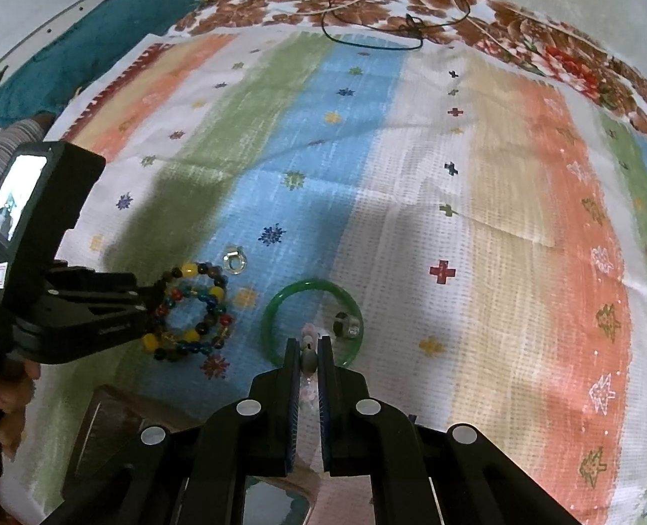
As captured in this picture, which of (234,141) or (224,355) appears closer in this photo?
(224,355)

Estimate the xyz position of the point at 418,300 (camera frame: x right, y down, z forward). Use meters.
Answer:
(0.069, 0.027, 0.217)

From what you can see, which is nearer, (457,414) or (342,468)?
(342,468)

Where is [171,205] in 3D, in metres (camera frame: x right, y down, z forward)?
(-0.151, -0.059, 0.279)

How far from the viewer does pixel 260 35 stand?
475mm

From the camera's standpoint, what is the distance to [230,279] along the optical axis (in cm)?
23.8

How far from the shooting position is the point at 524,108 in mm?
340

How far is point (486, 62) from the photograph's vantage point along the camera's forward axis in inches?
15.77

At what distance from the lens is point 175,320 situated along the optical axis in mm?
221

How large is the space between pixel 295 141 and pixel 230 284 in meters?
0.17

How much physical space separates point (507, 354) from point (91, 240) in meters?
0.41

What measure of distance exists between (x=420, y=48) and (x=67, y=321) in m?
0.58

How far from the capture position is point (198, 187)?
28.8 cm

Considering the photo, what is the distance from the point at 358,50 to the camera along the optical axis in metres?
0.41

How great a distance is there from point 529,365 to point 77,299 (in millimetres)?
306

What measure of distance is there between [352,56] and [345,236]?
0.34m

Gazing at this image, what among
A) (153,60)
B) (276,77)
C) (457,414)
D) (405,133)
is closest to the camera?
(457,414)

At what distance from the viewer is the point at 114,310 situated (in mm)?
142

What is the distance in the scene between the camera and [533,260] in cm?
22.5

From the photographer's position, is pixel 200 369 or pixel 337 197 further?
pixel 337 197

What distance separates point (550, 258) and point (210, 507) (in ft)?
0.98

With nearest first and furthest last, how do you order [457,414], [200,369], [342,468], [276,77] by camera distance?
[342,468] → [457,414] → [200,369] → [276,77]

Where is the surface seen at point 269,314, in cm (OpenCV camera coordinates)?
(-4.0, 3.8, 22.3)
